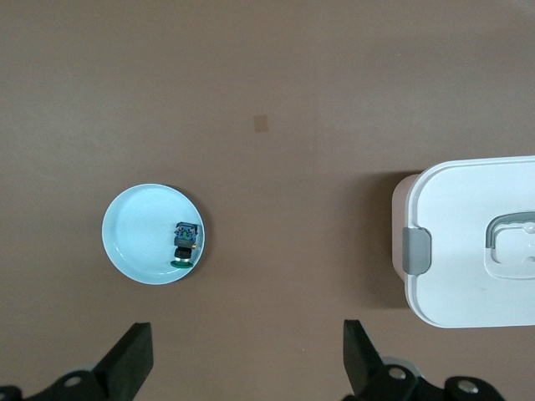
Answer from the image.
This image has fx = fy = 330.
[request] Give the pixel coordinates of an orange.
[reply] Not visible
